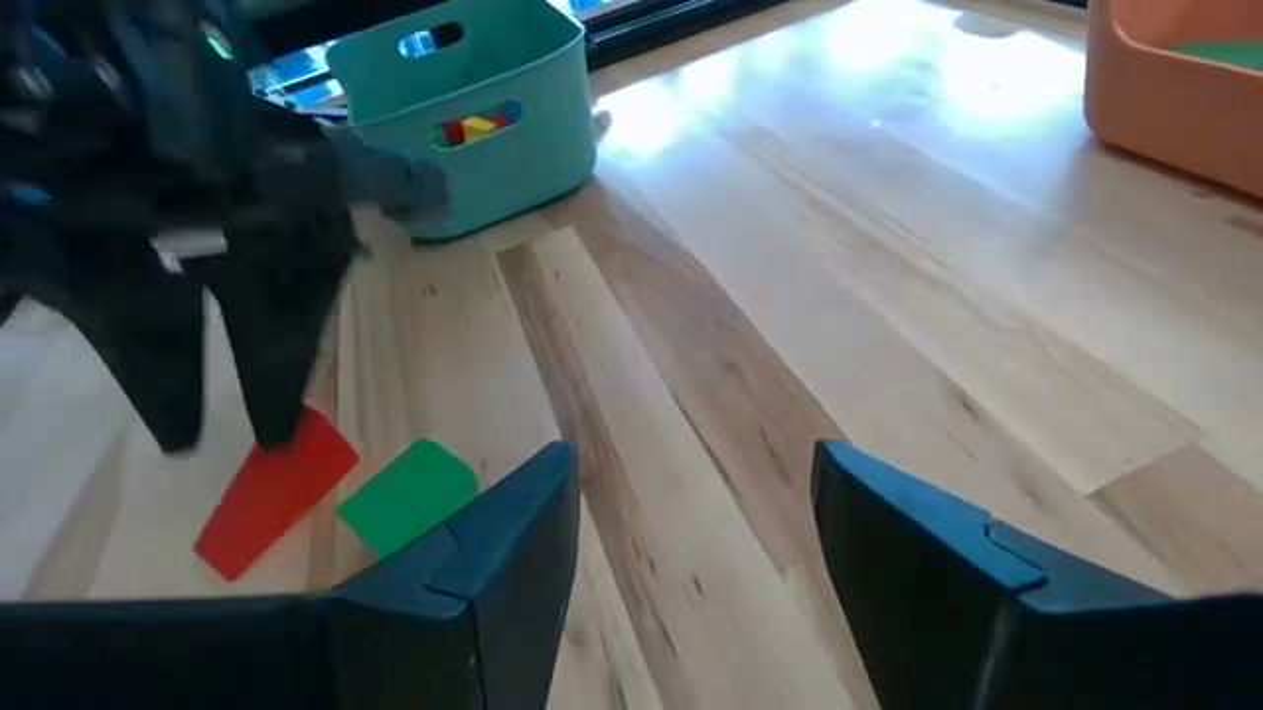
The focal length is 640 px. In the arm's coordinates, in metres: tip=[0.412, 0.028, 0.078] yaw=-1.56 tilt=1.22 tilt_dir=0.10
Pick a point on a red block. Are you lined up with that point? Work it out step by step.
Red block: pixel (287, 476)
Where the gripper would land if lowered straight down: (764, 680)
Error right in the picture ≈ -0.156 m
Error up in the picture ≈ 0.073 m
Picture right, in the arm's axes = (cos(yaw), sin(yaw)) = (cos(-1.56), sin(-1.56)) = (0.011, -1.000)
Picture up, in the arm's axes = (-sin(yaw), cos(yaw)) = (1.000, 0.011)
Move = error right × picture right + error up × picture up = -0.156 × (0.011, -1.000) + 0.073 × (1.000, 0.011) = (0.071, 0.157) m
Target = tip + move = (0.412, 0.028) + (0.071, 0.157) = (0.483, 0.185) m
Length of the move = √(0.071² + 0.157²) = 0.172 m
Lined up (within 0.02 m)? 0.172 ≥ 0.02, so no
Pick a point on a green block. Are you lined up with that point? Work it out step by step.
Green block: pixel (423, 486)
Where the gripper would land if lowered straight down: (764, 680)
Error right in the picture ≈ -0.101 m
Error up in the picture ≈ 0.062 m
Picture right, in the arm's axes = (cos(yaw), sin(yaw)) = (cos(-1.56), sin(-1.56)) = (0.011, -1.000)
Picture up, in the arm's axes = (-sin(yaw), cos(yaw)) = (1.000, 0.011)
Move = error right × picture right + error up × picture up = -0.101 × (0.011, -1.000) + 0.062 × (1.000, 0.011) = (0.061, 0.102) m
Target = tip + move = (0.412, 0.028) + (0.061, 0.102) = (0.473, 0.130) m
Length of the move = √(0.061² + 0.102²) = 0.119 m
Lined up (within 0.02 m)? 0.119 ≥ 0.02, so no
